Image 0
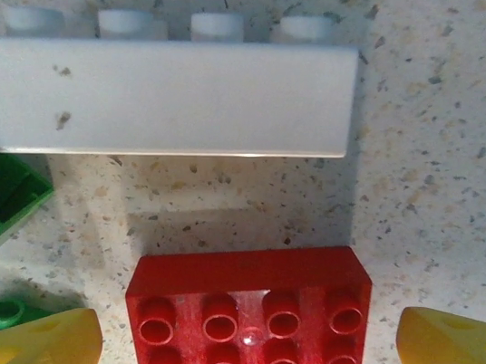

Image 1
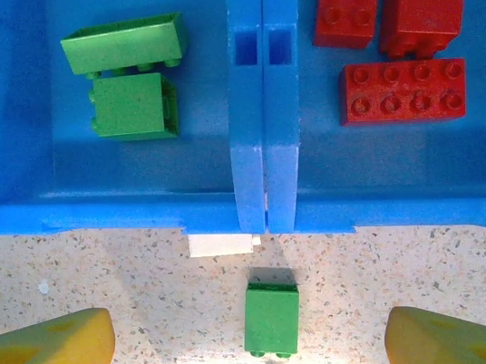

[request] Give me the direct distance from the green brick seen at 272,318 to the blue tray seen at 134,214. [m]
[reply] 0.102 m
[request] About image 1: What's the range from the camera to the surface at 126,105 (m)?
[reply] 0.193 m
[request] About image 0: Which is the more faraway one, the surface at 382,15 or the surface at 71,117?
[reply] The surface at 382,15
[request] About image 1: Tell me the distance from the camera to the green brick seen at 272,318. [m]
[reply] 0.207 m
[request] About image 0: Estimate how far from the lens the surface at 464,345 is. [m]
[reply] 0.067 m
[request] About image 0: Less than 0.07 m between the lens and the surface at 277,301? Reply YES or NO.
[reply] NO
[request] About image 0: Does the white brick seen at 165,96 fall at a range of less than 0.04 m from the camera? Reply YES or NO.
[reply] NO
